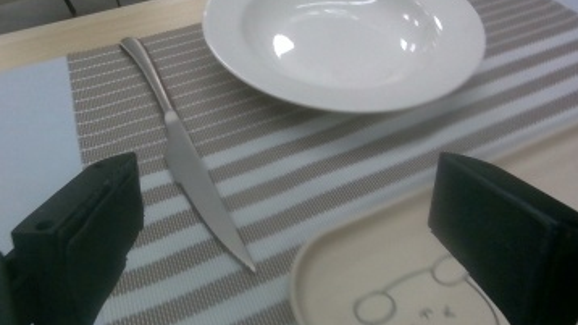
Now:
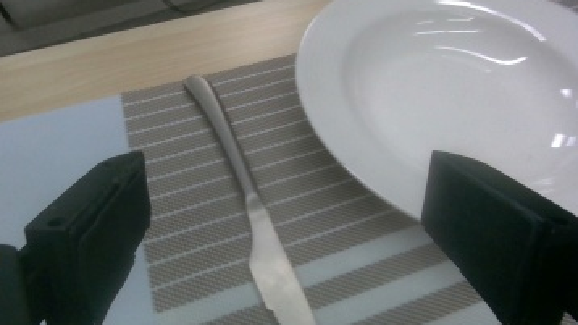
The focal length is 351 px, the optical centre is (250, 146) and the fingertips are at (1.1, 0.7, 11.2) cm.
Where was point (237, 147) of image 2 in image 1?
[161, 84]
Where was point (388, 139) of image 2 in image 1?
[282, 67]
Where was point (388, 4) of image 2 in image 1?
out of view
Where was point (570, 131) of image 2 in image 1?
[410, 41]
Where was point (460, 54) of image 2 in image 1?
[329, 4]
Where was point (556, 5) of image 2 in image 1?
out of view
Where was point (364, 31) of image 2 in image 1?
out of view
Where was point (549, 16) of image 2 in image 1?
out of view
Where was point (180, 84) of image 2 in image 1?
[117, 46]
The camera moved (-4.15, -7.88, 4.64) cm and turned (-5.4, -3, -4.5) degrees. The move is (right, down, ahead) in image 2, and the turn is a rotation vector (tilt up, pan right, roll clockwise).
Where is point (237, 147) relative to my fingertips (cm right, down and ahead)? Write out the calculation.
Same point in image 1: (161, 84)
Lens distortion: small
Corrected for the turn = (161, 84) rotated by (5.4, 3, 4.5) degrees = (185, 44)
Shift in y = 44 - 147 = -103 px
Pixels from centre = 44 - 146 = -102 px
Depth = (focal length · move down - pixels from centre · move ahead) / shift = (351 · (-7.88) - (-102) · 4.64) / (-103) = (-2765.88 - (-473.28)) / (-103) = -2292.6 / (-103) = 22.3 cm
Right of the camera = (x - centre x) · depth / focal length = (237 - 250) · 22.3 / 351 = -0.8 cm
Down from the camera = (y - centre y) · depth / focal length = (147 - 146) · 22.3 / 351 = 0.1 cm
Offset = (right, down, depth) - fingertips = (-0.8, 0.1, 22.3) - (1.1, 0.7, 11.2) = (-1.9, -0.6, 11.1) cm
Between the fingers? no
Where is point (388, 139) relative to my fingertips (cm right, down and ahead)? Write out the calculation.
Same point in image 1: (282, 67)
Lens distortion: small
Corrected for the turn = (282, 67) rotated by (5.4, 3, 4.5) degrees = (309, 34)
Shift in y = 34 - 139 = -105 px
Pixels from centre = 34 - 146 = -112 px
Depth = (focal length · move down - pixels from centre · move ahead) / shift = (351 · (-7.88) - (-112) · 4.64) / (-105) = (-2765.88 - (-519.68)) / (-105) = -2246.2 / (-105) = 21.4 cm
Right of the camera = (x - centre x) · depth / focal length = (388 - 250) · 21.4 / 351 = 8.4 cm
Down from the camera = (y - centre y) · depth / focal length = (139 - 146) · 21.4 / 351 = -0.4 cm
Offset = (right, down, depth) - fingertips = (8.4, -0.4, 21.4) - (1.1, 0.7, 11.2) = (7.3, -1.1, 10.2) cm
Between the fingers? no
